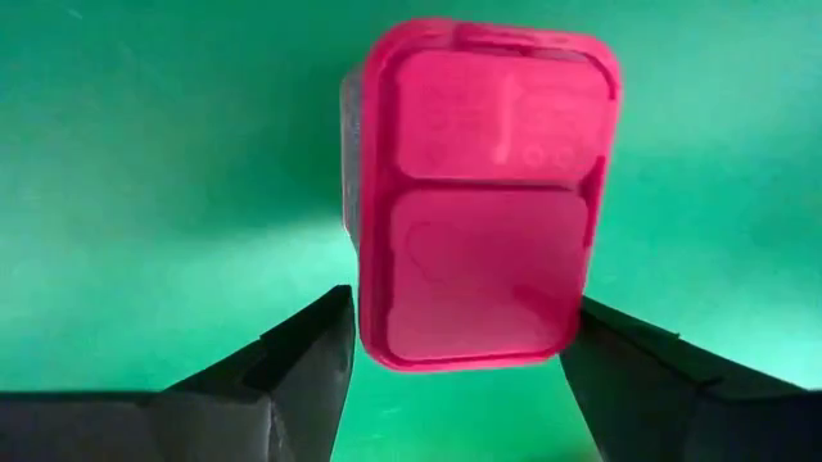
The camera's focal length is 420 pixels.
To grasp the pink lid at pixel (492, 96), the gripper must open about 4.6 centimeters.
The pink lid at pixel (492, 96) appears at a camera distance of 7.1 centimeters.
